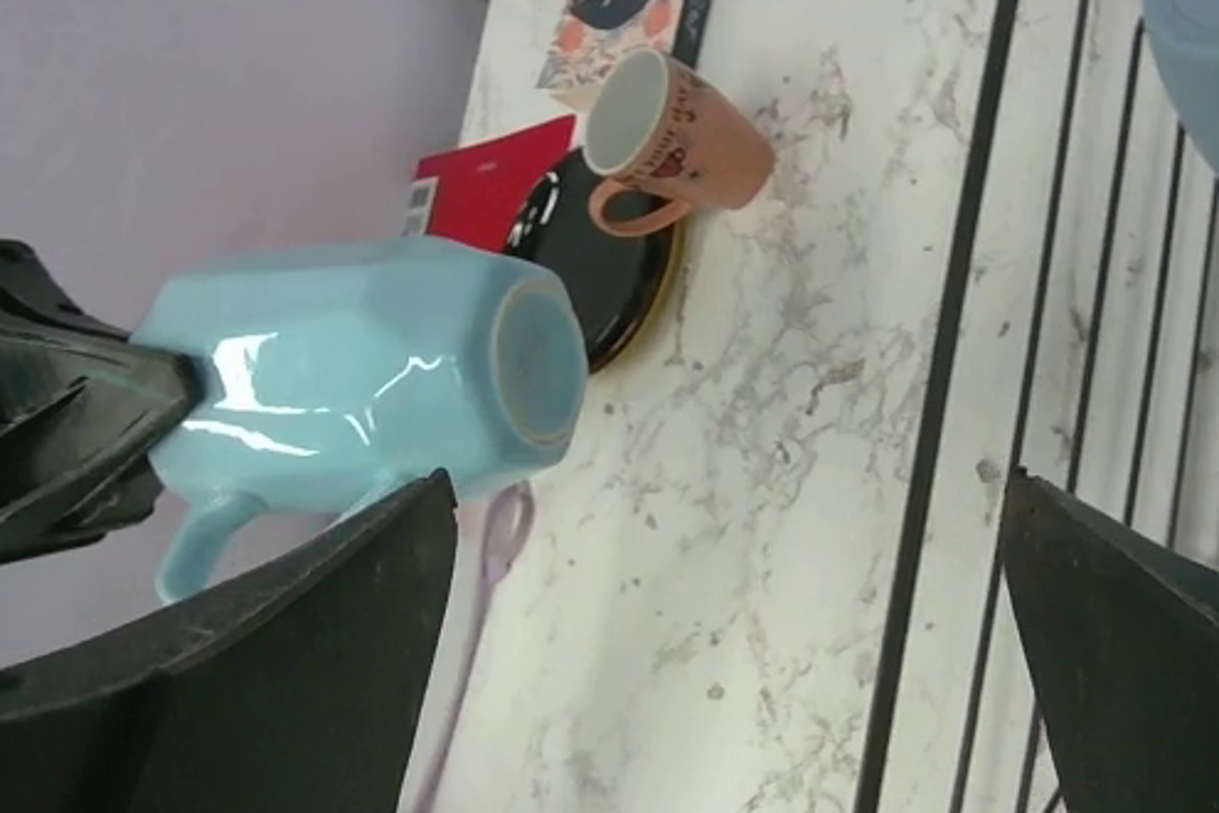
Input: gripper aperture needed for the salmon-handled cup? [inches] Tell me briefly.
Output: For the salmon-handled cup, the width is 3.8 inches.
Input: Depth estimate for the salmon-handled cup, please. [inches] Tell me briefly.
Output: In this image, the depth of the salmon-handled cup is roughly 18.5 inches.
